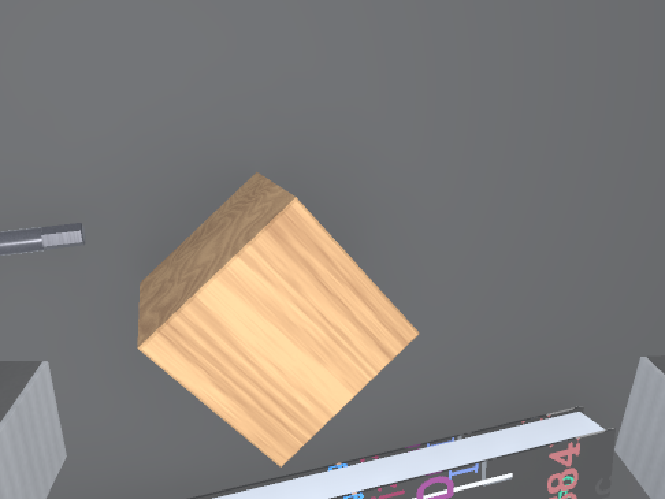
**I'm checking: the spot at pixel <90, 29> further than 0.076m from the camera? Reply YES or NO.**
YES

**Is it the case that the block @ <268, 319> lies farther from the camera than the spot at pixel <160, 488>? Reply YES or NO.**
NO

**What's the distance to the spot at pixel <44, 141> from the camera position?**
That's 0.145m.

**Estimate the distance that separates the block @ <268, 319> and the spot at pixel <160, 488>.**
The distance is about 0.093m.

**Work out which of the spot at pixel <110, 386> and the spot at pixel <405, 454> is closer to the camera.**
Closer: the spot at pixel <110, 386>

